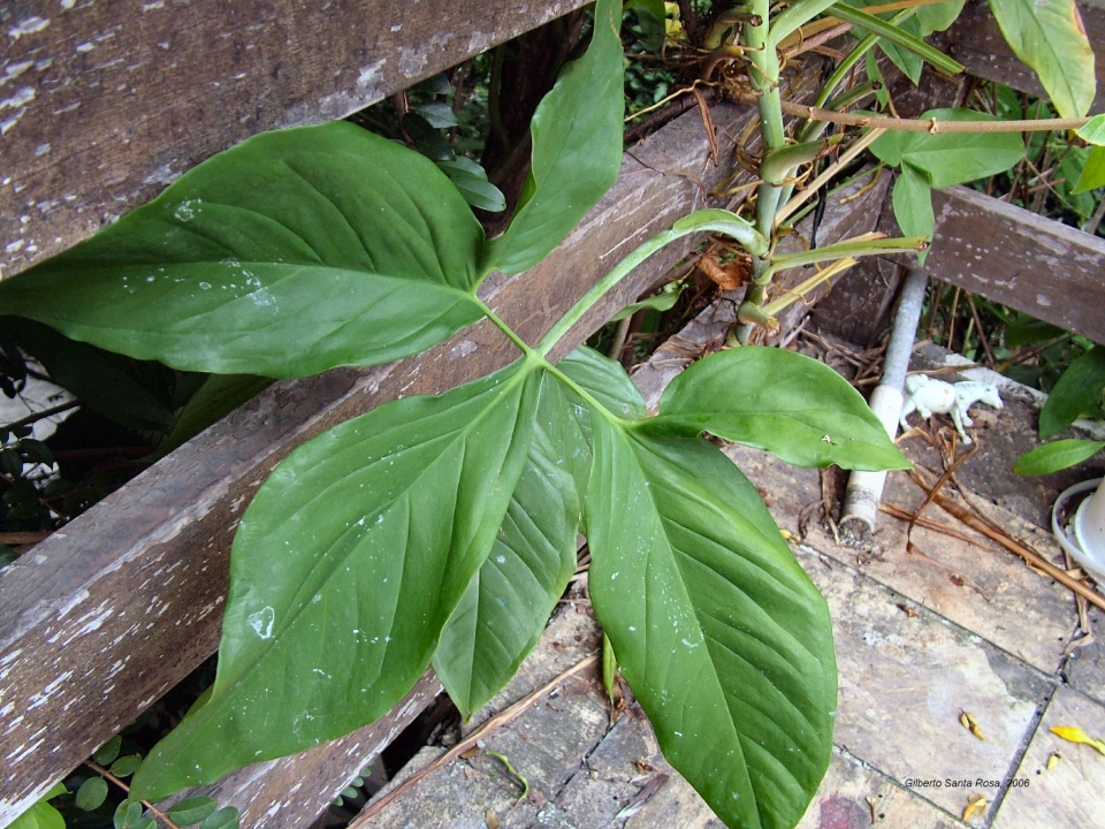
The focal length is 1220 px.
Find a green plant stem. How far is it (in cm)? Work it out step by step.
Pixel: (637, 259)
Opposite edges: (515, 342), (736, 218)
Apparent size = sqrt((736 - 515)**2 + (342 - 218)**2) = 253 px
True size ~ 15.5 cm
Distance from the camera = focal length * true size / apparent size = 1220 * 15.5 / 253 = 74.7 cm
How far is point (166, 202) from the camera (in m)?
0.560
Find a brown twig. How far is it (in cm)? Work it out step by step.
Pixel: (924, 122)
Opposite edges: (741, 98), (1083, 126)
Apparent size = sqrt((1083 - 741)**2 + (126 - 98)**2) = 343 px
True size ~ 24.4 cm
Distance from the camera = focal length * true size / apparent size = 1220 * 24.4 / 343 = 86.8 cm
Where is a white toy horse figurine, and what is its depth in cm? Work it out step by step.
Pixel: (946, 400)
Opposite edges: (906, 398), (1000, 401)
Apparent size = sqrt((1000 - 906)**2 + (401 - 398)**2) = 94 px
True size ~ 9.9 cm
Distance from the camera = focal length * true size / apparent size = 1220 * 9.9 / 94 = 128.5 cm
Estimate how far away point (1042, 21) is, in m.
0.896
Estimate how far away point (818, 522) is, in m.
1.186
